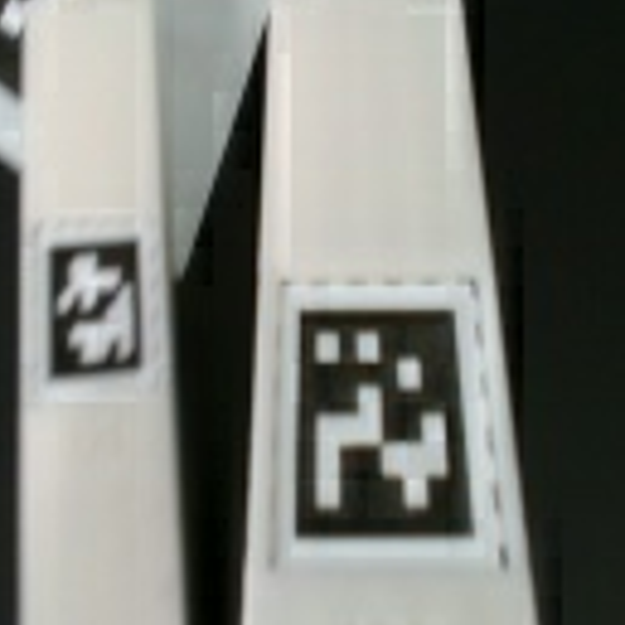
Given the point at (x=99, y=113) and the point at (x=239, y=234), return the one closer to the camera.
The point at (x=99, y=113)
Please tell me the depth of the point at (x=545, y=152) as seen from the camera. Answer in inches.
About 9.1 in
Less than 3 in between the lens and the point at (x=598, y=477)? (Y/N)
N
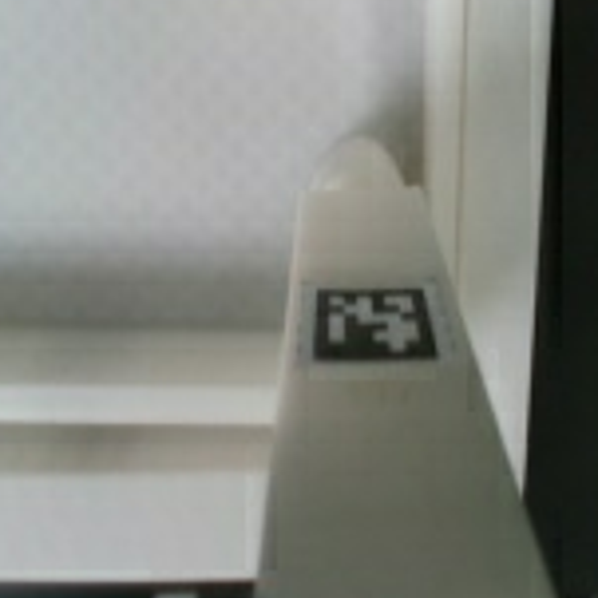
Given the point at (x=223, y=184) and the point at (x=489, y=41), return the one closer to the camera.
The point at (x=489, y=41)
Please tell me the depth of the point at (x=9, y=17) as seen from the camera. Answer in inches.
About 7.4 in
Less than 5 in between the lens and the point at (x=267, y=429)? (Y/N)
N
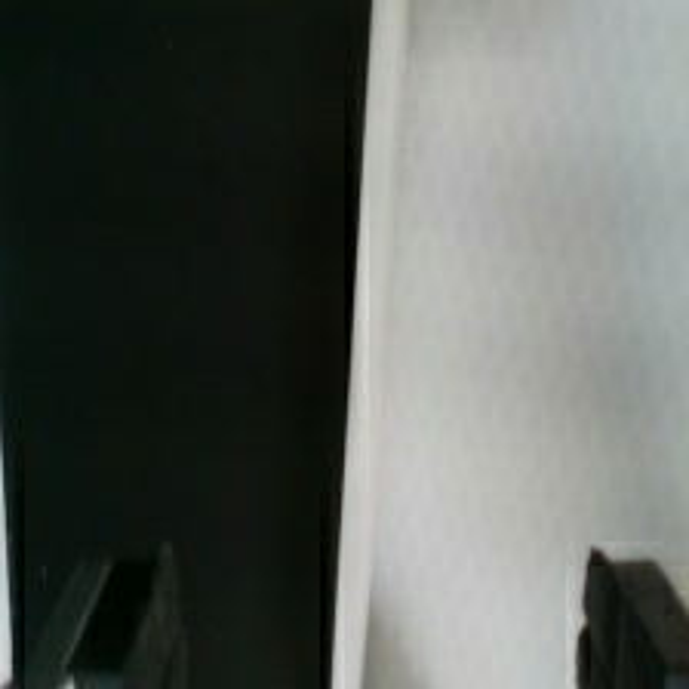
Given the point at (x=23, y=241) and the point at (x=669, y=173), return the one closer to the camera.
The point at (x=669, y=173)
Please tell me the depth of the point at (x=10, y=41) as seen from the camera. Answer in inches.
About 6.3 in
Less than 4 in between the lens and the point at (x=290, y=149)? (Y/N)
N
